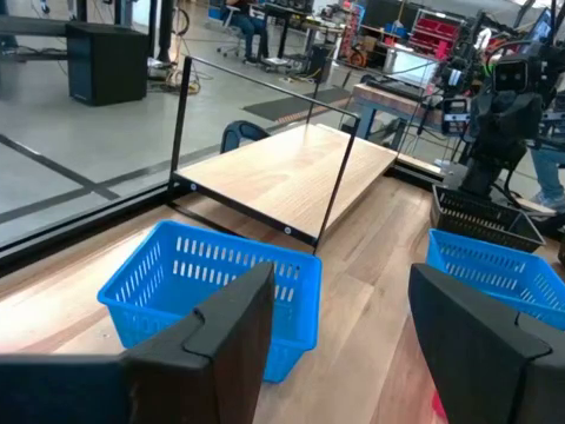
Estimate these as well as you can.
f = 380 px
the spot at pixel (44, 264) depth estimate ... 0.36 m
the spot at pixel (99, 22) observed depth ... 3.64 m
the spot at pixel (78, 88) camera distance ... 3.33 m
